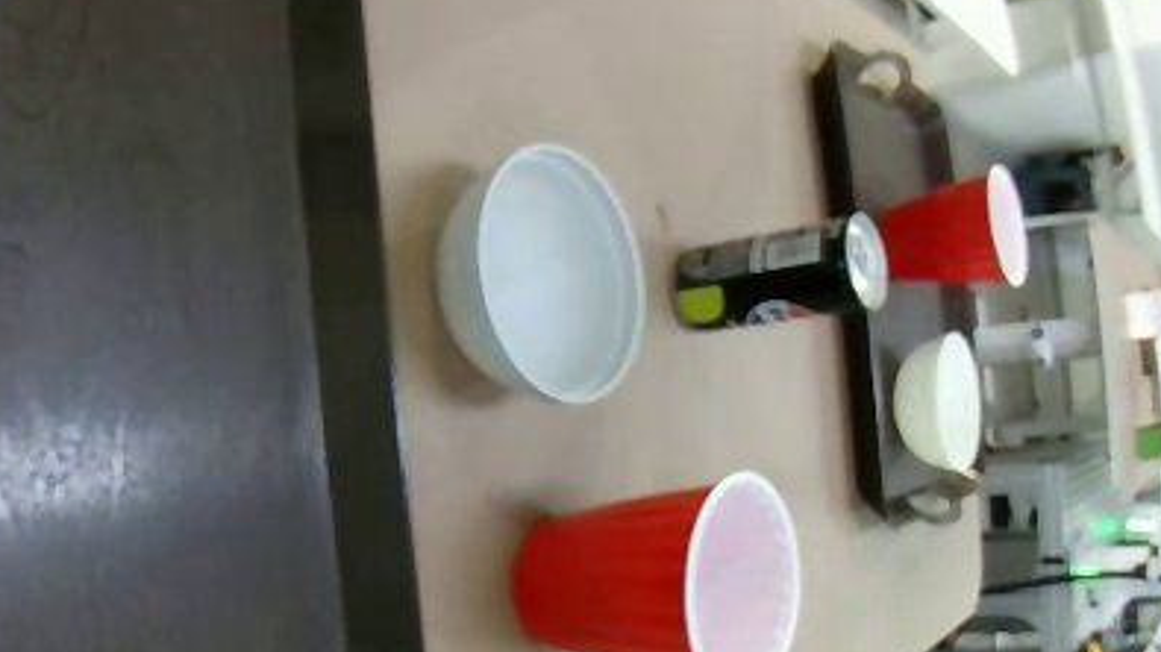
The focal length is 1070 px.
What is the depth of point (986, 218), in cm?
74.0
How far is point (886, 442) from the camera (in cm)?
81.2
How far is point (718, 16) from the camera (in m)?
0.667
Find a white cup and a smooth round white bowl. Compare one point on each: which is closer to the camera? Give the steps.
White cup: pixel (939, 383), depth ~ 82.2 cm
Smooth round white bowl: pixel (539, 265), depth ~ 48.6 cm
Depths: 48.6 < 82.2
Answer: smooth round white bowl
